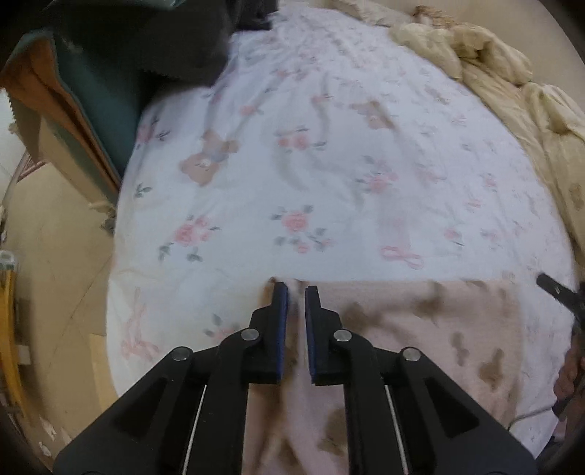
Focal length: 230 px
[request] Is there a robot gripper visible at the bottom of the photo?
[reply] Yes, a gripper can be seen at the bottom of the photo.
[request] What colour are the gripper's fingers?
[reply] The gripper's fingers are black.
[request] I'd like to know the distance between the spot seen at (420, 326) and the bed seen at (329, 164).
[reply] approximately 0.177 meters
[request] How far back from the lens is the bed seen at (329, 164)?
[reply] approximately 0.223 meters
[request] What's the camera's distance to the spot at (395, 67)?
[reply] approximately 0.393 meters
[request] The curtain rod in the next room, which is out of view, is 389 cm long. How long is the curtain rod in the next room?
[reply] The curtain rod in the next room is 389 cm long.
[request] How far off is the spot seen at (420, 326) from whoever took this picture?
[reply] approximately 0.154 meters
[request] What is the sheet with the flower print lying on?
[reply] The sheet with the flower print is lying on a bed.
